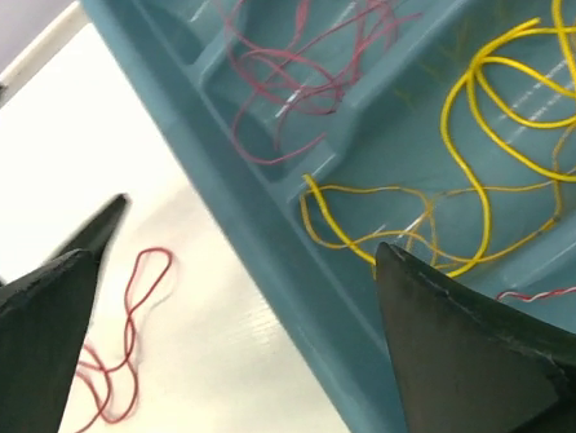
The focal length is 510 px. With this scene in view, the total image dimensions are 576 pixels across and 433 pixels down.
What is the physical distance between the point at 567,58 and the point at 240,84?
8.39 inches

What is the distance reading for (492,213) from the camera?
0.305 metres

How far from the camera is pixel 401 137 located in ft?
1.051

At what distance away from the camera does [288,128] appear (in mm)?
385

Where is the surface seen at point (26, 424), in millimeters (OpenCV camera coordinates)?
(-53, 43, 102)

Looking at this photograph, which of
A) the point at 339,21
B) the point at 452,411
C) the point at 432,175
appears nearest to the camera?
the point at 452,411

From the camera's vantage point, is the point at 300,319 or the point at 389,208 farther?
the point at 389,208

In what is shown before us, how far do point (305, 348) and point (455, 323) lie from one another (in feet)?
0.621

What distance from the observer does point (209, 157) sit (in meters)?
0.322

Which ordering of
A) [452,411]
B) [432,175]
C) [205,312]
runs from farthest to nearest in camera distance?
[205,312] → [432,175] → [452,411]

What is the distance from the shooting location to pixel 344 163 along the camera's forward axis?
1.043 ft

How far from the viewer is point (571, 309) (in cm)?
28.0

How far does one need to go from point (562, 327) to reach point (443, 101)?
14.0 centimetres

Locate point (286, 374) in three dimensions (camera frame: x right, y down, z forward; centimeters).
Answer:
(-0.2, 11.7, 38.8)

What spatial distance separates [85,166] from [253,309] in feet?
0.808

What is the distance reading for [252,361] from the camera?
403mm

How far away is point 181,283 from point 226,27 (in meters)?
0.217

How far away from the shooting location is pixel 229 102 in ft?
1.251

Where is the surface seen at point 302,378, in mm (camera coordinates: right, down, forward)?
(10, 118, 380)

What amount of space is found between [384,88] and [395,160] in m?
0.062

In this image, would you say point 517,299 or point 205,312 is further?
point 205,312

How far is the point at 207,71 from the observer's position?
14.62 inches
